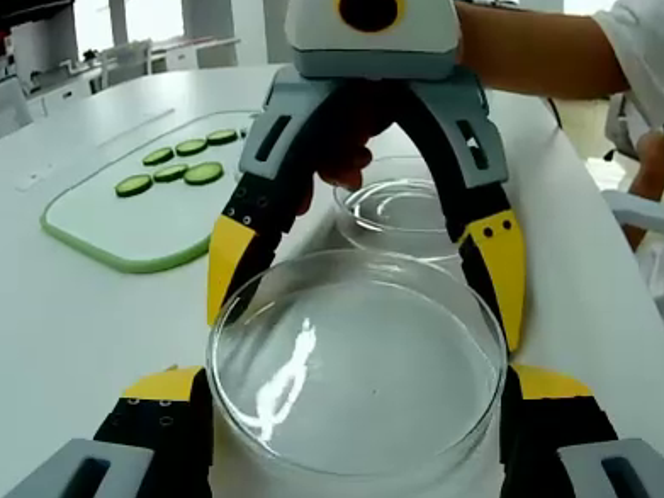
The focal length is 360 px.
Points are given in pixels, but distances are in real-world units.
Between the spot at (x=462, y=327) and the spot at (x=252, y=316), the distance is 9.1 cm.
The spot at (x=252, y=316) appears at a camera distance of 15.5 cm.
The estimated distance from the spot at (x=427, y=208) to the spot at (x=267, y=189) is 11.5 cm.
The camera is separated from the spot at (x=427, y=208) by 22.5 cm.
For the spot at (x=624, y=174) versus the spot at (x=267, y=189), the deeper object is the spot at (x=624, y=174).
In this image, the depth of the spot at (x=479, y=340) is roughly 13.6 cm.
